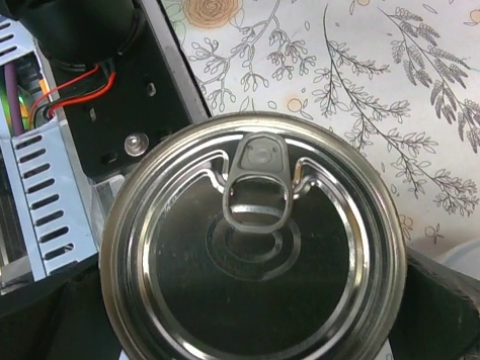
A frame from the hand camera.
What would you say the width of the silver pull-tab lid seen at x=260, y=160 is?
1.9 centimeters.
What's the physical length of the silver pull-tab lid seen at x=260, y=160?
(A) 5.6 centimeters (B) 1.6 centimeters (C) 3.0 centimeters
(C)
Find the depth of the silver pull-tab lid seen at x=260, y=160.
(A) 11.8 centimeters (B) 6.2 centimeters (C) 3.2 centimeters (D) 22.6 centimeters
(A)
